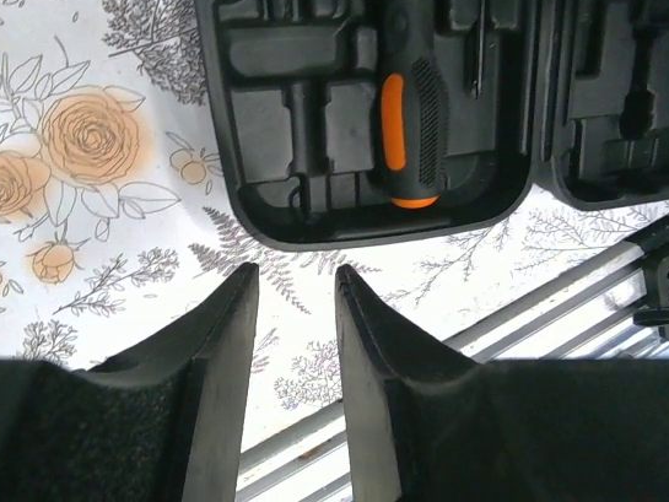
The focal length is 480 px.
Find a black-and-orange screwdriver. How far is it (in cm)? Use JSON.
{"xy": [414, 102], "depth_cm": 19.2}
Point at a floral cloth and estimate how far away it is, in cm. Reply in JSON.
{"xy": [73, 222], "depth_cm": 20.5}
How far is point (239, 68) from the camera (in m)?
0.182
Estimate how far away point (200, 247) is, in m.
0.222
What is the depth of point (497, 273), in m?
0.272
